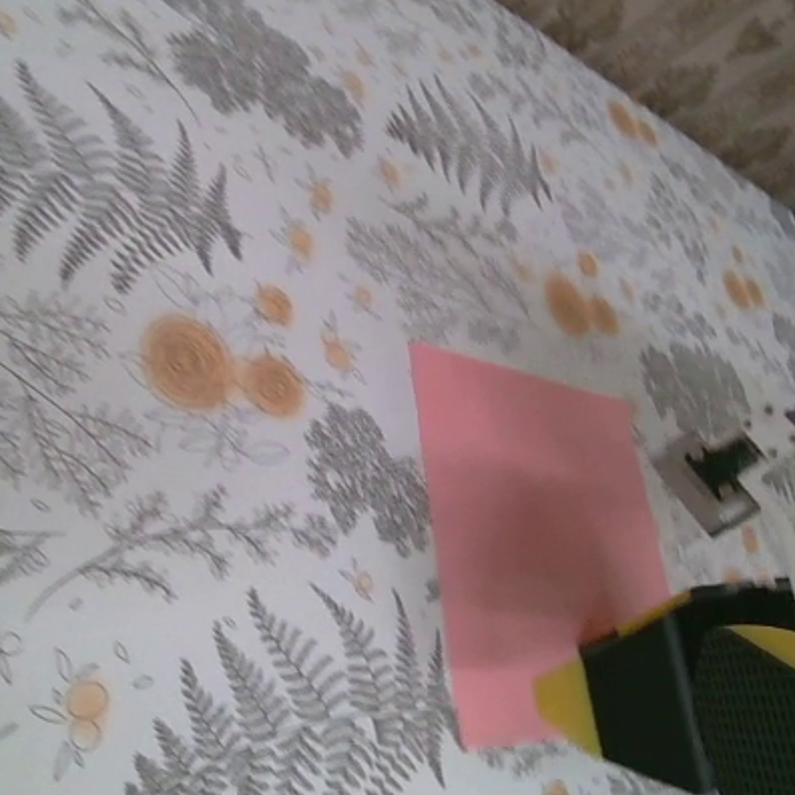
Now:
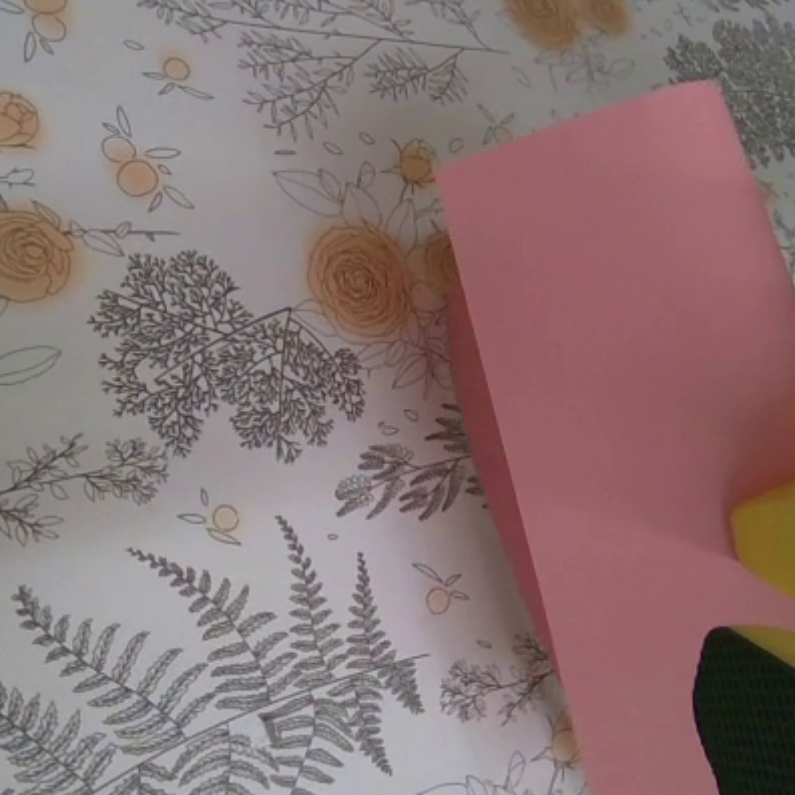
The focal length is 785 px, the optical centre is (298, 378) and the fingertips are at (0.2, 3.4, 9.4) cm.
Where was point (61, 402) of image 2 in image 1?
[285, 481]
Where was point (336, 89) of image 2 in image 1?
[448, 331]
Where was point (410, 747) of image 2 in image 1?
[457, 773]
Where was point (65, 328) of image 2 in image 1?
[292, 437]
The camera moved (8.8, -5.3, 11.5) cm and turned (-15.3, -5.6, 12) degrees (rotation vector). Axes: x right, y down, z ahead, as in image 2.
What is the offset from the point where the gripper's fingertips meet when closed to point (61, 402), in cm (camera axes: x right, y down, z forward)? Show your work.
In image 1: (285, 481)
Lens distortion: small
With the camera's turn undone = (285, 481) rotated by (15.3, 5.6, -12) degrees = (362, 264)
Disparity in x = 362 - 61 = 301 px
Pixels from centre = 362 - 298 = 64 px
Depth = (focal length * move right - pixels from centre * move ahead) / disparity = (785 * 8.8 - 64 * 11.5) / 301 = (6908 - 736) / 301 = 6172 / 301 = 20.5 cm
Right of the camera = (x - centre x) * depth / focal length = (61 - 298) * 20.5 / 785 = -6.2 cm
Down from the camera = (y - centre y) * depth / focal length = (402 - 378) * 20.5 / 785 = 0.6 cm
From the fingertips = (right, down, depth) - fingertips = (-6.2, 0.6, 20.5) - (0.2, 3.4, 9.4) = (-6.4, -2.8, 11.1) cm
If I closed now, would that point be between the fingertips? no
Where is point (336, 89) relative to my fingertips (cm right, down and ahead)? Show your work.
In image 1: (448, 331)
Lens distortion: small
With the camera's turn undone = (448, 331) rotated by (15.3, 5.6, -12) degrees = (503, 67)
Disparity in x = 503 - 336 = 167 px
Pixels from centre = 503 - 298 = 205 px
Depth = (focal length * move right - pixels from centre * move ahead) / disparity = (785 * 8.8 - 205 * 11.5) / 167 = (6908 - 2357.5) / 167 = 4550.5 / 167 = 27.2 cm
Right of the camera = (x - centre x) * depth / focal length = (336 - 298) * 27.2 / 785 = 1.3 cm
Down from the camera = (y - centre y) * depth / focal length = (89 - 378) * 27.2 / 785 = -10.0 cm
From the fingertips = (right, down, depth) - fingertips = (1.3, -10.0, 27.2) - (0.2, 3.4, 9.4) = (1.1, -13.4, 17.8) cm
If I closed now, would that point be between the fingertips? no
